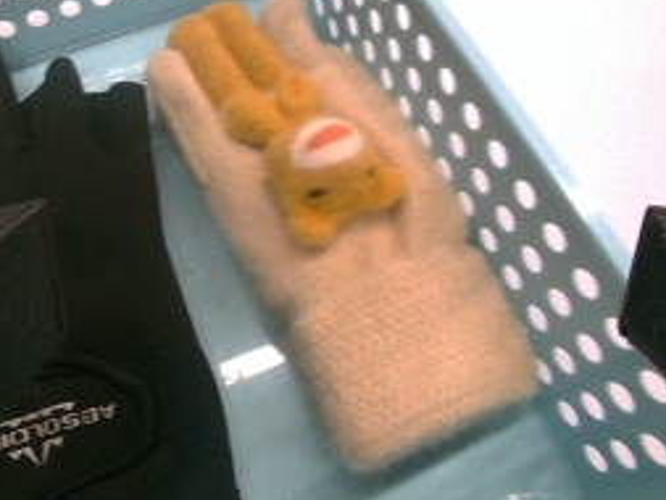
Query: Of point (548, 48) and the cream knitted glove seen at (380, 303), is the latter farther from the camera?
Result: No
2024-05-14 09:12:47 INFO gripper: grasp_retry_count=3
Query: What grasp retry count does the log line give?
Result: The log line gives a grasp retry count of 3.
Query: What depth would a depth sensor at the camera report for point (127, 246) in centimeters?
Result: 18.7
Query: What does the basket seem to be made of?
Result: It looks like plastic.
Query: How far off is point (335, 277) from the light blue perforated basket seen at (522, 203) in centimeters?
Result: 6.0
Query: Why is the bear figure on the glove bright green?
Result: It isn't green; it's orange-yellow.
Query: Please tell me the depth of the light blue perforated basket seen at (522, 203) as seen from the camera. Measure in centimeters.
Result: 17.0
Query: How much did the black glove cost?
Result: Can't tell from the photo.
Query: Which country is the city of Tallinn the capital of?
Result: Estonia
